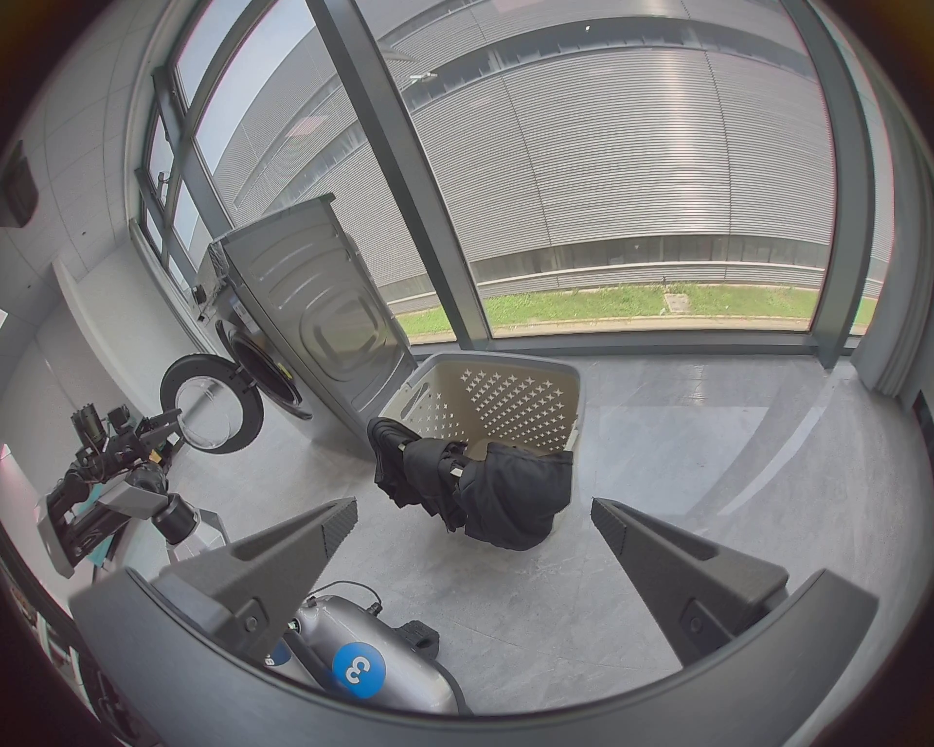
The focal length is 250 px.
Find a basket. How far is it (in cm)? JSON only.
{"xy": [492, 407], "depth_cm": 66.1}
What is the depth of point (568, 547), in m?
0.484
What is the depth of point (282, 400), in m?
0.838
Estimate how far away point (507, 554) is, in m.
0.522
